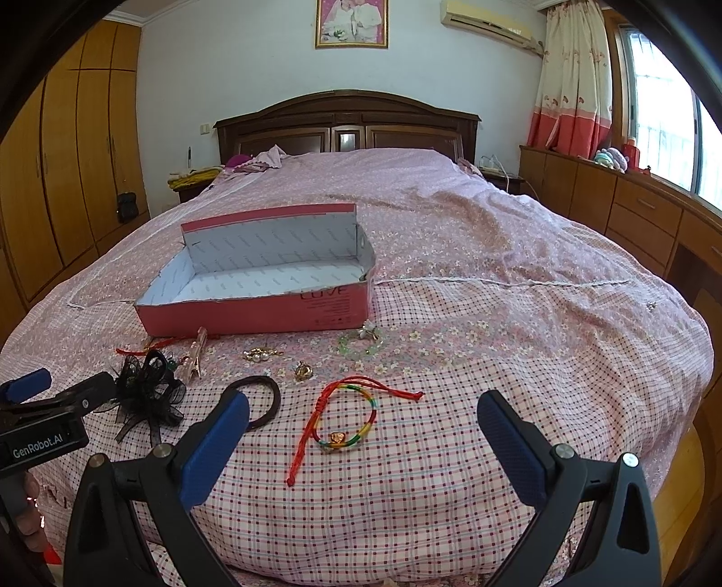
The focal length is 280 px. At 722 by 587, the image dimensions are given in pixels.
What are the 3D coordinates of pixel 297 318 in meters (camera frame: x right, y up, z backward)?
(-0.062, -0.005, -0.263)

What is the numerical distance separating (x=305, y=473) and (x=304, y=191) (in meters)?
0.929

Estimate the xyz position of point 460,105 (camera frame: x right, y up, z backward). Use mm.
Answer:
(792, 1652, -1647)

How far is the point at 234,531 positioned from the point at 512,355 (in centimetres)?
25.6

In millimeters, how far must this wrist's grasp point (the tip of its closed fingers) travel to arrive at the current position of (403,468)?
67

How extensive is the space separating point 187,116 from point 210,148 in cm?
40.4

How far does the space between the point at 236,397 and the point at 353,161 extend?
1.644 meters

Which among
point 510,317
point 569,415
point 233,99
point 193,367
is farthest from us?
point 233,99

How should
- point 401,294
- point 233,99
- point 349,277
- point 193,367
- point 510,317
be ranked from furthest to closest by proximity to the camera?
point 233,99, point 349,277, point 401,294, point 510,317, point 193,367

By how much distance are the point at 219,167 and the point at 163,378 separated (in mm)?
1972

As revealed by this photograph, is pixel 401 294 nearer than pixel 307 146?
Yes

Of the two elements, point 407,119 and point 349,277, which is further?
point 407,119

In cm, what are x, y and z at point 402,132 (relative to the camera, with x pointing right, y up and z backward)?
(29.9, 132.9, -170.7)

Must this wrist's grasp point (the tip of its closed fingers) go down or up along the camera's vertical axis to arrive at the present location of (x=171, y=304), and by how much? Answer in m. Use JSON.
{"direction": "up", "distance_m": 0.046}

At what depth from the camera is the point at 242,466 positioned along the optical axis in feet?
0.515

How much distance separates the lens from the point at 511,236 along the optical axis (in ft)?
1.367

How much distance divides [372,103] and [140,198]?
2157 millimetres

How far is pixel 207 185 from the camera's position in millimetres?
1603

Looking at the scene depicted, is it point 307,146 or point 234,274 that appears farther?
point 307,146

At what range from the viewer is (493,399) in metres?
0.091

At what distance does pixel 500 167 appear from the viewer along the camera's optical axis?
170.7 centimetres

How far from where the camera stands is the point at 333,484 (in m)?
0.148

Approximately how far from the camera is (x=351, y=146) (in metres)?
1.755

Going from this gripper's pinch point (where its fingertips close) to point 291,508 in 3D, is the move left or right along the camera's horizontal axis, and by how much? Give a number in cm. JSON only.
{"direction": "left", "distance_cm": 4.4}

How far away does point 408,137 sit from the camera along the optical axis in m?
1.720

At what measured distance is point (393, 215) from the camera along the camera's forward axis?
609 mm

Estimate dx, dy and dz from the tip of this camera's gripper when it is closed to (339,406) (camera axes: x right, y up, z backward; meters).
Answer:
(-0.017, -0.030, -0.060)
